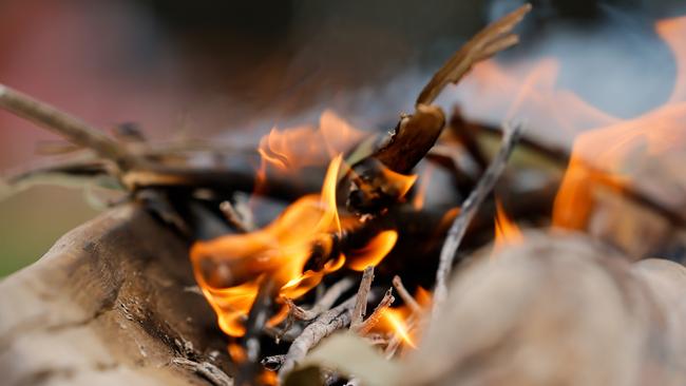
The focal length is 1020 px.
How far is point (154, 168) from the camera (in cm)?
50.4
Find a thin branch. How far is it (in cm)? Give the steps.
Location: (471, 213)
Edge pixels: (433, 314), (513, 127)
Span in pixels = sqrt((513 - 433)^2 + (314 - 127)^2) = 203 px
Real span: about 9.2 cm
Depth = focal length * real span / span in pixels = 1020 * 9.2 / 203 = 46.2 cm
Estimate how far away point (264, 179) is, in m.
0.502
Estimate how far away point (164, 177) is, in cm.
50.4
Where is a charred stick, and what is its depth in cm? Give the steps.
Location: (423, 122)
Edge pixels: (354, 211), (527, 4)
Span in pixels = sqrt((527 - 354)^2 + (211 - 4)^2) = 270 px
Real span: about 11.7 cm
Depth = focal length * real span / span in pixels = 1020 * 11.7 / 270 = 44.2 cm
